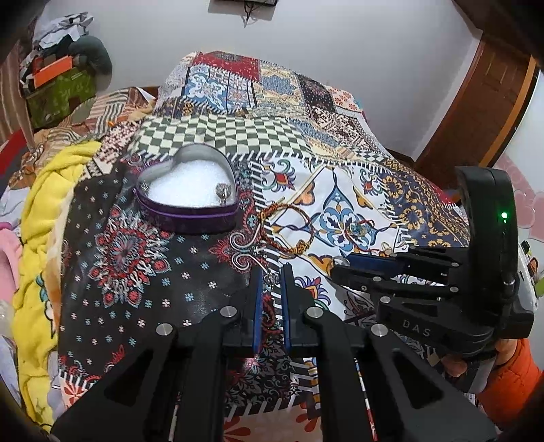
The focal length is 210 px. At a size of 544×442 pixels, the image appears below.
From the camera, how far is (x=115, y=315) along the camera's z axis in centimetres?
12.3

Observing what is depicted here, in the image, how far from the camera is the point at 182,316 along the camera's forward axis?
0.13 m

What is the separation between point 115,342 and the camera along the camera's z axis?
0.11 metres

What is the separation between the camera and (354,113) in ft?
2.28

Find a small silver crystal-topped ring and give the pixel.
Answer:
(271, 278)

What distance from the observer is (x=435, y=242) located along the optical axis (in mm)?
218

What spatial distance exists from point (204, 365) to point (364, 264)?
168mm

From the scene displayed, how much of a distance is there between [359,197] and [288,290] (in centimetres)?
21.7

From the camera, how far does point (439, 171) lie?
150.4 cm

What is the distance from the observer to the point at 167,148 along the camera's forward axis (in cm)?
23.3

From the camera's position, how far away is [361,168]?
0.956 ft

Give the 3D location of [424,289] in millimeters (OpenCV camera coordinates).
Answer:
(104, 48, 109)

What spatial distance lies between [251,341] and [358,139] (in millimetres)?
673

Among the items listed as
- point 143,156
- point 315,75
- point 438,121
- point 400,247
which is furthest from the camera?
point 438,121

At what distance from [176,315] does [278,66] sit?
33.52 inches

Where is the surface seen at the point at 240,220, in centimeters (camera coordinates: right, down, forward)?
(-3.2, 0.1, 20.5)

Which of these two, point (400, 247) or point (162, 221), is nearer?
point (162, 221)

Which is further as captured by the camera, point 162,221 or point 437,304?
point 162,221
